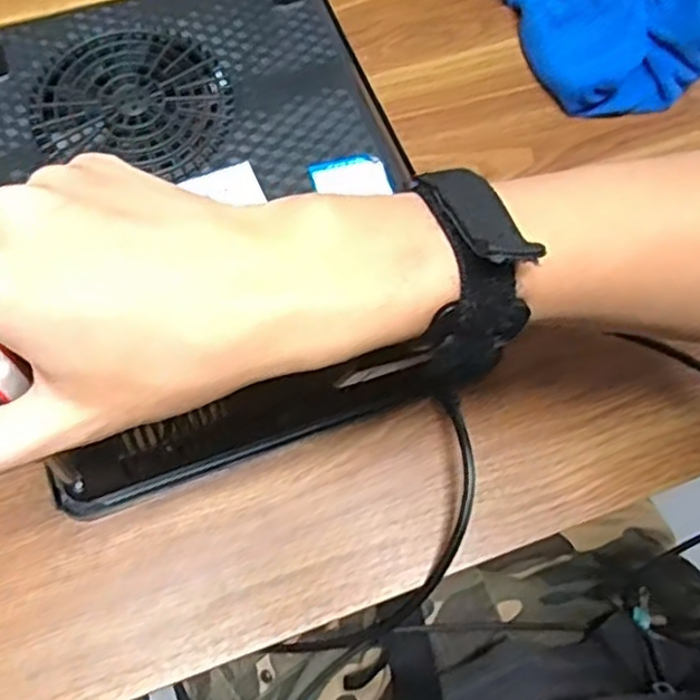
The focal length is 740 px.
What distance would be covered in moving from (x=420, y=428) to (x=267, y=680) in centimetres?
24.2

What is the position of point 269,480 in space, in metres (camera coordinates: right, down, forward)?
(-0.047, 0.076, 0.427)

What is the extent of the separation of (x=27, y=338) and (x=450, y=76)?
42.7 centimetres

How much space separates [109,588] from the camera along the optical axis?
40.0cm

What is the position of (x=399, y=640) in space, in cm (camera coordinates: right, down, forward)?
(3.4, 20.4, 52.3)

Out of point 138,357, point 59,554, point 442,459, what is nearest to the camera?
point 138,357

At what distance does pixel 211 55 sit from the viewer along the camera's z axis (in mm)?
484

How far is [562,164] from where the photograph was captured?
0.528 metres

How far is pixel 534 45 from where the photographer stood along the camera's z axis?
0.556 meters

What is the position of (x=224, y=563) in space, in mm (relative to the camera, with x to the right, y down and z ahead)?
(-70, 119, 410)

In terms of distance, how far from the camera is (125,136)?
17.72 inches

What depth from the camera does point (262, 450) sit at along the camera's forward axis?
43.1 centimetres

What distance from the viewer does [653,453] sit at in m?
0.450

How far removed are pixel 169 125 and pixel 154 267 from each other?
26.9 cm

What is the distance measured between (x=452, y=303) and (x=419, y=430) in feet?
0.703

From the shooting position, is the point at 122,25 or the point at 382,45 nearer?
the point at 122,25

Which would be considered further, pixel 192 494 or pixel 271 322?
pixel 192 494

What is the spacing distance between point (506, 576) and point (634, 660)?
10.1cm

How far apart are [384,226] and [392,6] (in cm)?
39.0

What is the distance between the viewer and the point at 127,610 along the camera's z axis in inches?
15.63

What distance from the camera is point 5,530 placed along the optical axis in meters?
0.407

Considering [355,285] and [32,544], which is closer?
[355,285]

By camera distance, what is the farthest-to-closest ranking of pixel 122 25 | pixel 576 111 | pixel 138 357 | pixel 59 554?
pixel 576 111
pixel 122 25
pixel 59 554
pixel 138 357
